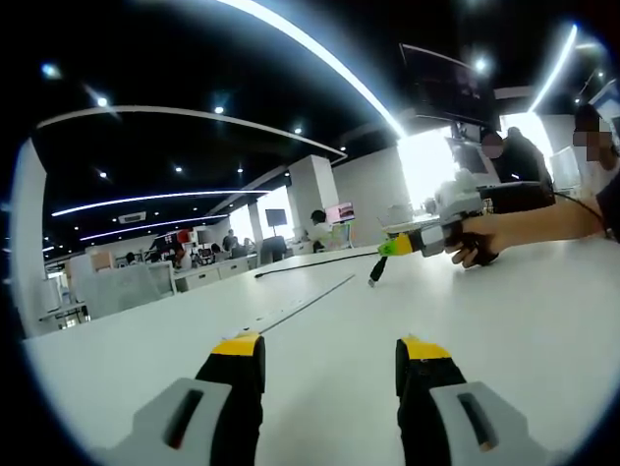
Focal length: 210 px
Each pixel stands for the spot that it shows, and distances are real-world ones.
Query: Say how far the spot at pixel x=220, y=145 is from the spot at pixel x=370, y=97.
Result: About 2788 millimetres.
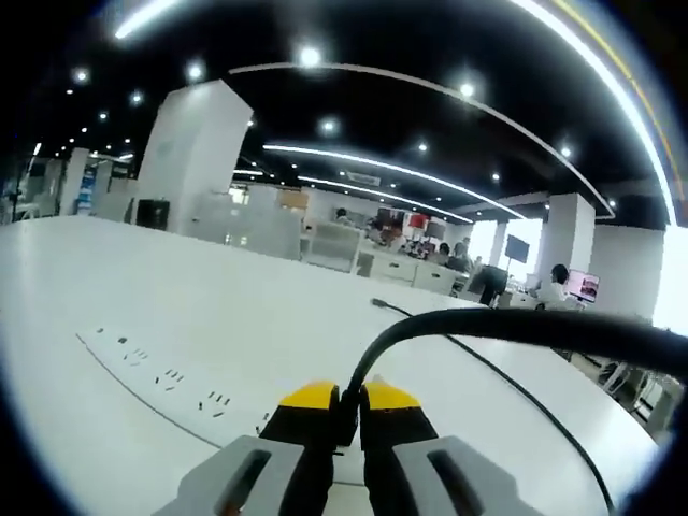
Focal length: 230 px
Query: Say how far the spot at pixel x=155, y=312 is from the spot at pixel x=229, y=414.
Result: About 170 millimetres.
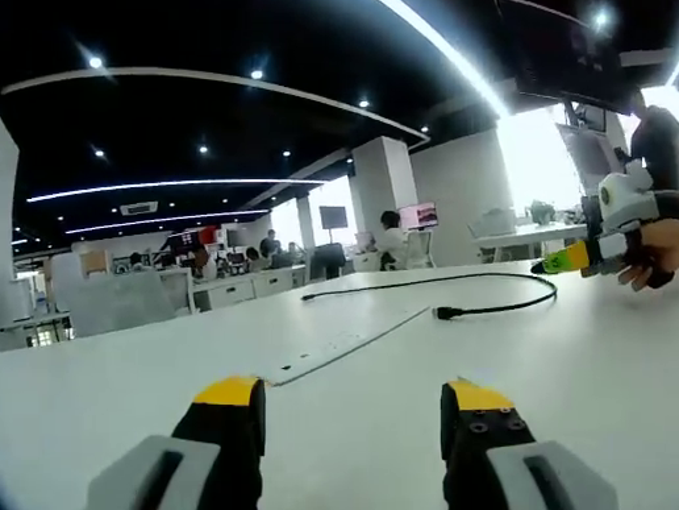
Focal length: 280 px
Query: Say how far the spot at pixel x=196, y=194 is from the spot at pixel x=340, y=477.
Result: About 6533 millimetres.
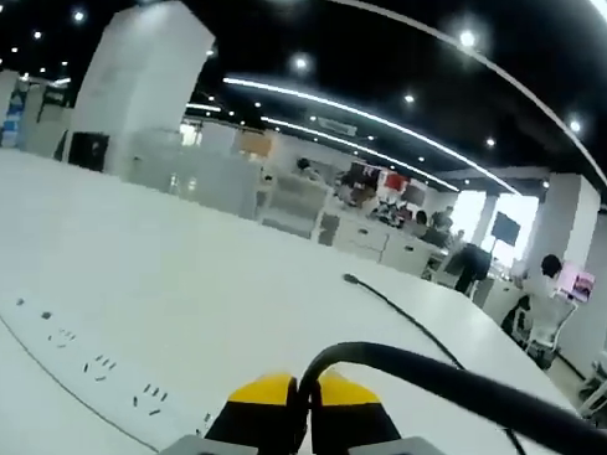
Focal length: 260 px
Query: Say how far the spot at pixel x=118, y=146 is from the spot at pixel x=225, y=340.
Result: About 2683 millimetres.
